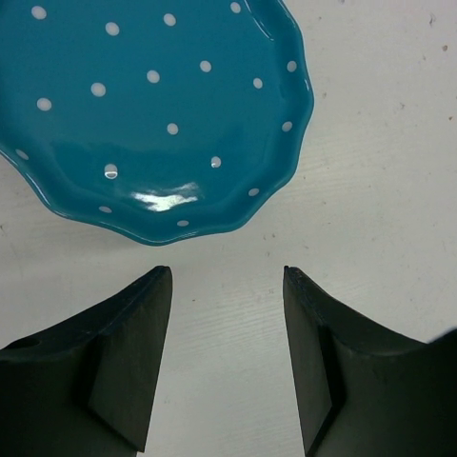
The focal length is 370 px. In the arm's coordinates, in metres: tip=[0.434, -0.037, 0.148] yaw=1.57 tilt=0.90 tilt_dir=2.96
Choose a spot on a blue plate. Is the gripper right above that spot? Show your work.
Blue plate: pixel (152, 118)
Where the gripper would land: (192, 254)
Error right in the picture ~ -0.029 m
Error up in the picture ~ 0.083 m
Picture right, in the arm's axes = (cos(yaw), sin(yaw)) = (cos(1.57), sin(1.57)) = (0.001, 1.000)
Picture up, in the arm's axes = (-sin(yaw), cos(yaw)) = (-1.000, 0.001)
Move = error right * picture right + error up * picture up = -0.029 * (0.001, 1.000) + 0.083 * (-1.000, 0.001) = (-0.083, -0.029) m
Target = tip + move = (0.434, -0.037) + (-0.083, -0.029) = (0.351, -0.066) m
Distance to move = sqrt((-0.083)**2 + (-0.029)**2) = 0.088 m
Lined up (within 0.02 m)? 0.088 >= 0.02, so no
